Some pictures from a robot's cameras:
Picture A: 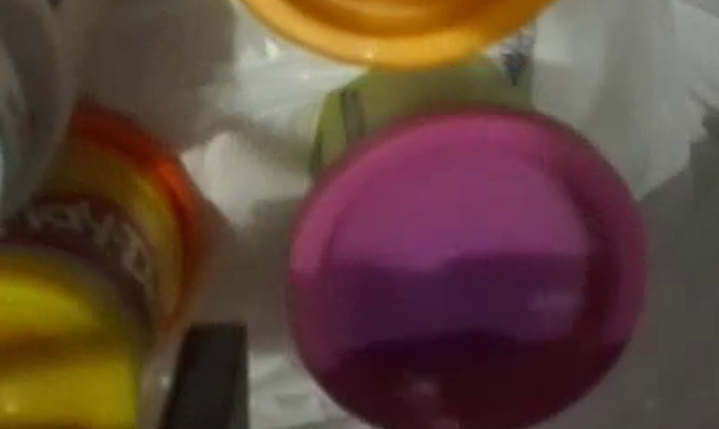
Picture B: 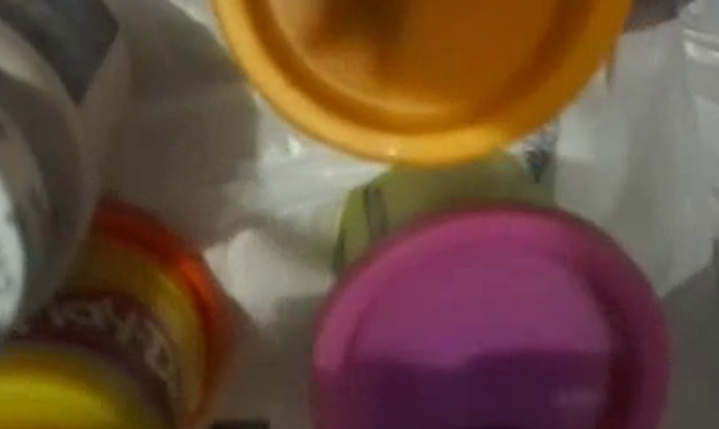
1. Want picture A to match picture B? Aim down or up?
Up
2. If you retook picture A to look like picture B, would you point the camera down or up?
Up
